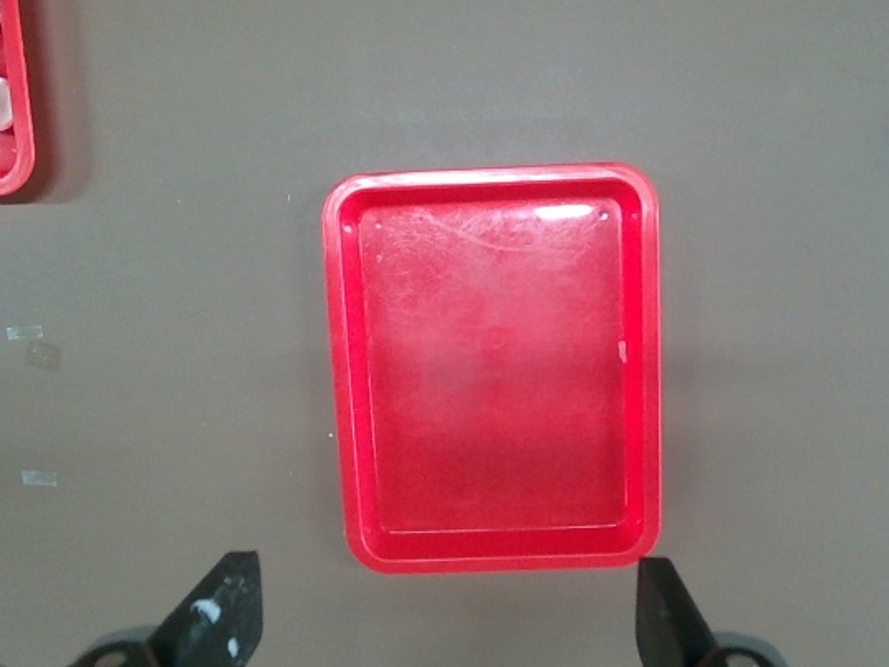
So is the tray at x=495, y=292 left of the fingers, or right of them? right
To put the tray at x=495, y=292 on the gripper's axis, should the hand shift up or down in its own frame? up
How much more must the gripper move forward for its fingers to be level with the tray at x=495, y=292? 38.3 cm
